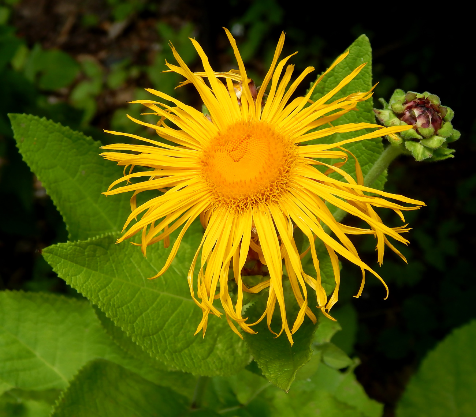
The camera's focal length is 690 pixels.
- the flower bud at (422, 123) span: 23mm
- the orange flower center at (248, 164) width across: 23mm
